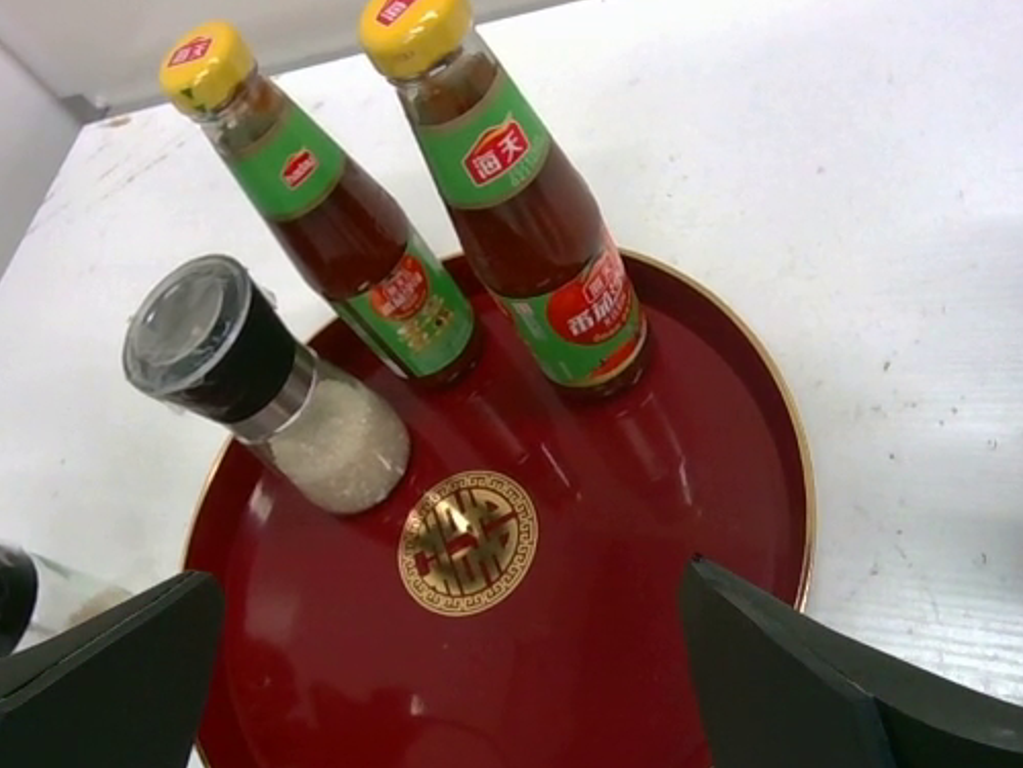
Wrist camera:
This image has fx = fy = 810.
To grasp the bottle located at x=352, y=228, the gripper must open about five centimetres.
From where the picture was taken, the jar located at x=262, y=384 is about thirty-two centimetres away.
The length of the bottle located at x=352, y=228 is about eighteen centimetres.
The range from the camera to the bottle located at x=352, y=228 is thirty-two centimetres.
